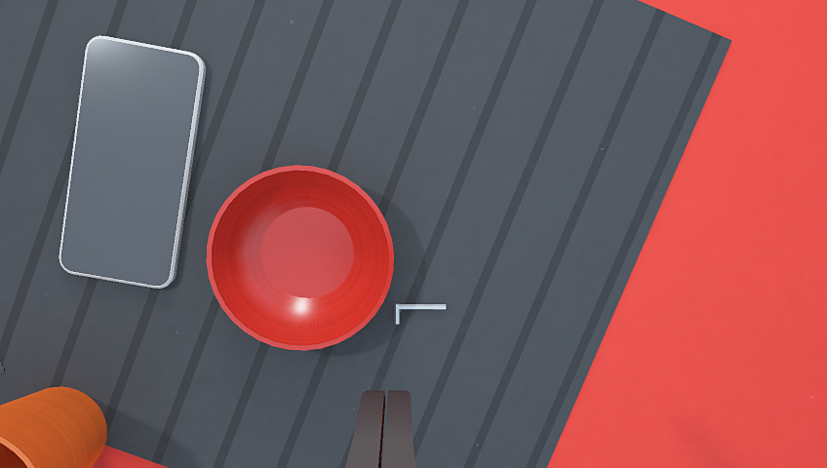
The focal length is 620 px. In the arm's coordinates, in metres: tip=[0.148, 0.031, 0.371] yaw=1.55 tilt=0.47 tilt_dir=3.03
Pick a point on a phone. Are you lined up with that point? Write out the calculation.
Phone: pixel (132, 162)
Spot straight below the gripper: (394, 247)
Gap right in the picture ≈ -0.167 m
Gap up in the picture ≈ 0.059 m
Picture right, in the arm's axes = (cos(yaw), sin(yaw)) = (cos(1.55), sin(1.55)) = (0.021, 1.000)
Picture up, in the arm's axes = (-sin(yaw), cos(yaw)) = (-1.000, 0.021)
Move = gap right * picture right + gap up * picture up = -0.167 * (0.021, 1.000) + 0.059 * (-1.000, 0.021) = (-0.063, -0.166) m
Target = tip + move = (0.148, 0.031) + (-0.063, -0.166) = (0.085, -0.135) m
Distance to move = sqrt((-0.063)^2 + (-0.166)^2) = 0.178 m
Lined up (within 0.02 m)? 0.178 >= 0.02, so no
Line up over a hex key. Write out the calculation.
Hex key: pixel (415, 307)
Spot straight below the gripper: (394, 247)
Gap right in the picture ≈ 0.013 m
Gap up in the picture ≈ -0.041 m
Picture right, in the arm's axes = (cos(yaw), sin(yaw)) = (cos(1.55), sin(1.55)) = (0.021, 1.000)
Picture up, in the arm's axes = (-sin(yaw), cos(yaw)) = (-1.000, 0.021)
Move = gap right * picture right + gap up * picture up = 0.013 * (0.021, 1.000) + (-0.041) * (-1.000, 0.021) = (0.041, 0.012) m
Target = tip + move = (0.148, 0.031) + (0.041, 0.012) = (0.189, 0.043) m
Distance to move = sqrt(0.041^2 + 0.012^2) = 0.043 m
Lined up before moving (within 0.02 m)? 0.043 >= 0.02, so no
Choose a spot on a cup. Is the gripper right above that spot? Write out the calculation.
Cup: pixel (52, 430)
Spot straight below the gripper: (394, 247)
Gap right in the picture ≈ -0.199 m
Gap up in the picture ≈ -0.096 m
Picture right, in the arm's axes = (cos(yaw), sin(yaw)) = (cos(1.55), sin(1.55)) = (0.021, 1.000)
Picture up, in the arm's axes = (-sin(yaw), cos(yaw)) = (-1.000, 0.021)
Move = gap right * picture right + gap up * picture up = -0.199 * (0.021, 1.000) + (-0.096) * (-1.000, 0.021) = (0.092, -0.201) m
Target = tip + move = (0.148, 0.031) + (0.092, -0.201) = (0.240, -0.170) m
Distance to move = sqrt(0.092^2 + (-0.201)^2) = 0.221 m
Lined up (within 0.02 m)? 0.221 >= 0.02, so no
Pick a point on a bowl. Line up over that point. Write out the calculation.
Bowl: pixel (299, 257)
Spot straight below the gripper: (394, 247)
Gap right in the picture ≈ -0.063 m
Gap up in the picture ≈ -0.005 m
Picture right, in the arm's axes = (cos(yaw), sin(yaw)) = (cos(1.55), sin(1.55)) = (0.021, 1.000)
Picture up, in the arm's axes = (-sin(yaw), cos(yaw)) = (-1.000, 0.021)
Move = gap right * picture right + gap up * picture up = -0.063 * (0.021, 1.000) + (-0.005) * (-1.000, 0.021) = (0.004, -0.063) m
Target = tip + move = (0.148, 0.031) + (0.004, -0.063) = (0.152, -0.032) m
Distance to move = sqrt(0.004^2 + (-0.063)^2) = 0.063 m
Lined up before moving (within 0.02 m)? 0.063 >= 0.02, so no
